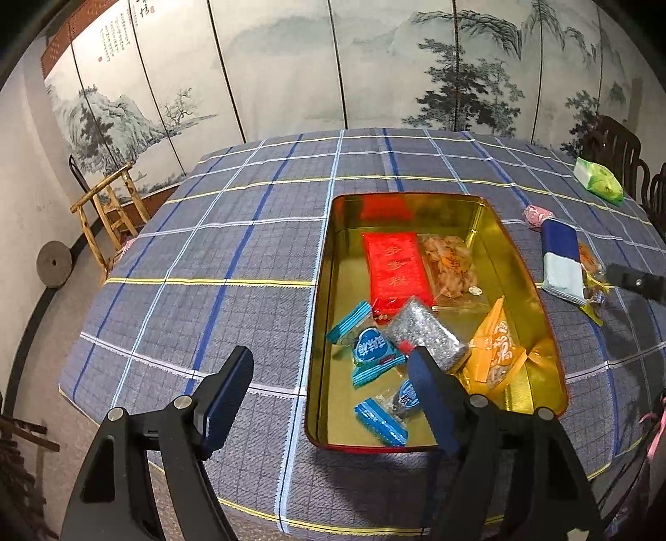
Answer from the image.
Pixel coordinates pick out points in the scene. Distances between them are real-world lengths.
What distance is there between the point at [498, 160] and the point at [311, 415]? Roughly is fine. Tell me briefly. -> 0.56 meters or so.
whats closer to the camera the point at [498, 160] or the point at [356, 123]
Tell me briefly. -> Looks like the point at [498, 160].
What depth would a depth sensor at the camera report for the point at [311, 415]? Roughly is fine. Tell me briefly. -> I'd estimate 0.14 meters.
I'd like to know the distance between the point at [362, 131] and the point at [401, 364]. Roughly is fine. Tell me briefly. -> It's about 0.56 meters.
